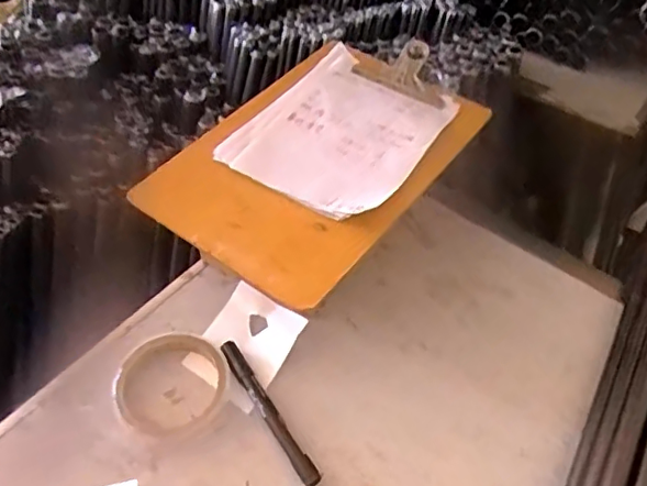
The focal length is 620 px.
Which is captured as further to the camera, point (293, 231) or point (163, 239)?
point (163, 239)

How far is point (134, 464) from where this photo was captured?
47.8 centimetres

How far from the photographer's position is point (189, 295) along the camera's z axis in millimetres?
579

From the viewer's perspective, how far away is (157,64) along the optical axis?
0.920 meters

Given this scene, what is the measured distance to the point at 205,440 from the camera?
1.609 feet

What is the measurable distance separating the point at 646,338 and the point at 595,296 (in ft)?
0.228

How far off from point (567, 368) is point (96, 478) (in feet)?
1.279

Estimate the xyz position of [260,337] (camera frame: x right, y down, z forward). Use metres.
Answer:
(-0.056, 0.083, 0.554)

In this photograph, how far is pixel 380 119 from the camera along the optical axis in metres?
0.570

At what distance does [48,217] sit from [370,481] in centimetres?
51.5

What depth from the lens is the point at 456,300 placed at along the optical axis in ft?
1.898

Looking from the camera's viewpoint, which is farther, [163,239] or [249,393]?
[163,239]

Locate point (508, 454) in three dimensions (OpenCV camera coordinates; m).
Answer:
(0.145, 0.166, 0.491)

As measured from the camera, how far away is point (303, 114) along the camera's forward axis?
22.36 inches

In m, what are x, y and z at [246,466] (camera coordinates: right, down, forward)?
(-0.059, 0.172, 0.480)

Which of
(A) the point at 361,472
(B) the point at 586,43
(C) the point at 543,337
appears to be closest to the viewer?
(A) the point at 361,472

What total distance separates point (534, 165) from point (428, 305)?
2.415ft

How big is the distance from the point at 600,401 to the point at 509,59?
1.461ft

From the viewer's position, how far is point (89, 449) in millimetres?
477

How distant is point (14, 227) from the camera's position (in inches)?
27.98

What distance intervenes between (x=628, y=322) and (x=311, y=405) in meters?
0.278

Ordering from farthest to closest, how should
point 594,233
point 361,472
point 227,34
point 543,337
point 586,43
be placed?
point 594,233 > point 227,34 > point 586,43 > point 543,337 > point 361,472

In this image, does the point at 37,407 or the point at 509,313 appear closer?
the point at 37,407
